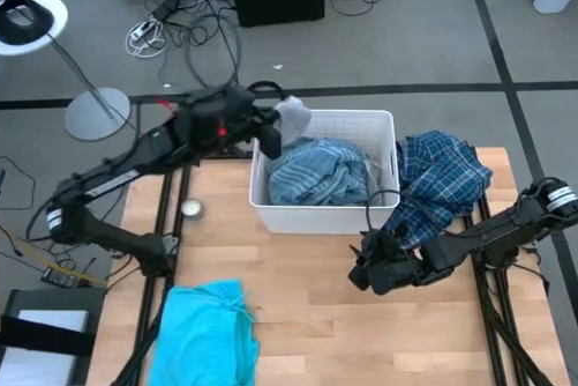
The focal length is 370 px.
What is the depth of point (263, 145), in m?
0.691
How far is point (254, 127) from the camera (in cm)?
71.6
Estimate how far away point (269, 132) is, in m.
0.673
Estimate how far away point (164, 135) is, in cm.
63.6
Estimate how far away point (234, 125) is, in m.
0.674
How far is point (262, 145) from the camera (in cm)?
69.5
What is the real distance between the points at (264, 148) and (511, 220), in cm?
47.2
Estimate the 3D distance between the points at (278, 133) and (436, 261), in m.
0.383
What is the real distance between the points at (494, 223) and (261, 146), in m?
0.458
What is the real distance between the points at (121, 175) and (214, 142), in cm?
16.6
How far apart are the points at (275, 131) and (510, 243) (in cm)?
59.8
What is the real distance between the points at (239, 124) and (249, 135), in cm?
4.0
